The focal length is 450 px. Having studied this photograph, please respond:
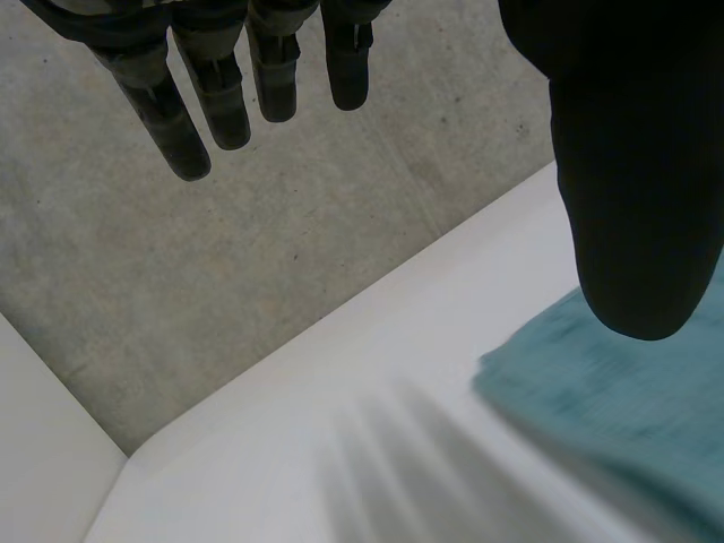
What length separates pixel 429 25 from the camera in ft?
2.184

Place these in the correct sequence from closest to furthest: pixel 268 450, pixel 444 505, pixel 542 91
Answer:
pixel 444 505
pixel 268 450
pixel 542 91

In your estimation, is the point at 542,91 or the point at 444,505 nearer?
the point at 444,505

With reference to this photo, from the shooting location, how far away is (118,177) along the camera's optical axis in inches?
23.35

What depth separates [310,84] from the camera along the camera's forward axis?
63.6 cm

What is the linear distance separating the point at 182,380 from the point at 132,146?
33.4 centimetres

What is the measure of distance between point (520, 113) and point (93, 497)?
2.617ft

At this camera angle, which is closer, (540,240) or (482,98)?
(540,240)

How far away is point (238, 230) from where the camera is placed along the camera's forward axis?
0.637 meters

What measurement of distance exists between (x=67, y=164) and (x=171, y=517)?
1.516 ft

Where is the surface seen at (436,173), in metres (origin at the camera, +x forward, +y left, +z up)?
(0.696, -0.114, 0.159)

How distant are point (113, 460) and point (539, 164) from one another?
0.773 metres

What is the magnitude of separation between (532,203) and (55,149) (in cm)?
63.9

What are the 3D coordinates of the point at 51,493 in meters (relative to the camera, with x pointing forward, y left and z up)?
(0.464, 0.329, -0.231)

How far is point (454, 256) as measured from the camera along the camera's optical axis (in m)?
0.600

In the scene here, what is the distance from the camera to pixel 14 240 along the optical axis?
0.574 m

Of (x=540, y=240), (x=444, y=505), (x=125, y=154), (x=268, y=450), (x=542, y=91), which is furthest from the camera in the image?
(x=542, y=91)

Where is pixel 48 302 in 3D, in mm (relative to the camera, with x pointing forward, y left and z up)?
(592, 423, -37)

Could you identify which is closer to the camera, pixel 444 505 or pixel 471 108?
pixel 444 505

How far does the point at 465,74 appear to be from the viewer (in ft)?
2.257

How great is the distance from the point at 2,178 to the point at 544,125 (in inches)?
31.07

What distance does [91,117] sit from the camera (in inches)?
22.71

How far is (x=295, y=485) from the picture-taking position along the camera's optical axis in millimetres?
321
